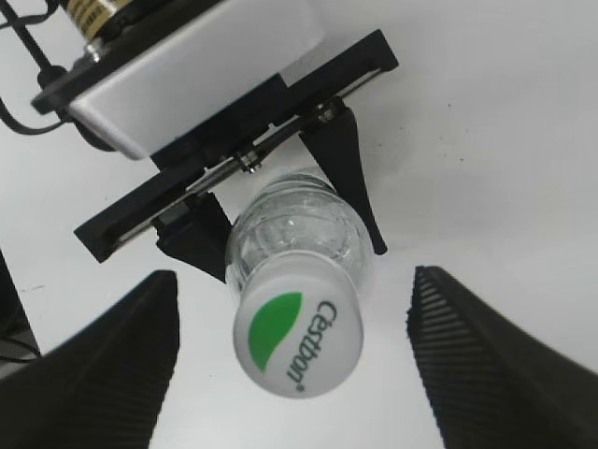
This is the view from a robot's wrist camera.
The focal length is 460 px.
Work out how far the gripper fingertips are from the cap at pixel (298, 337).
16 mm
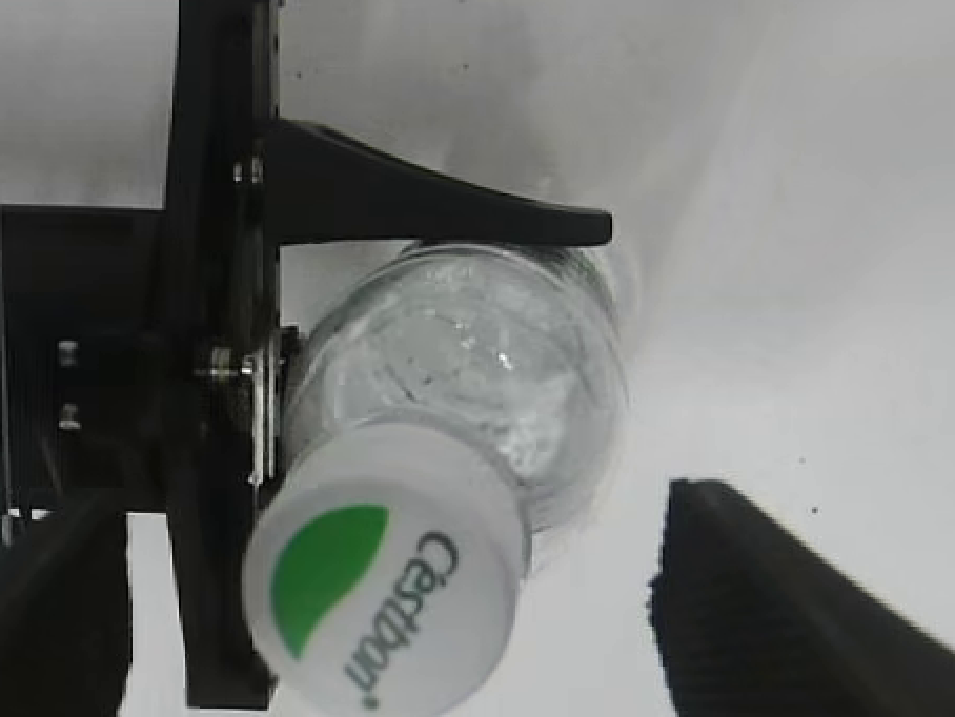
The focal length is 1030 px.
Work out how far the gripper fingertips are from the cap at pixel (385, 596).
10 mm
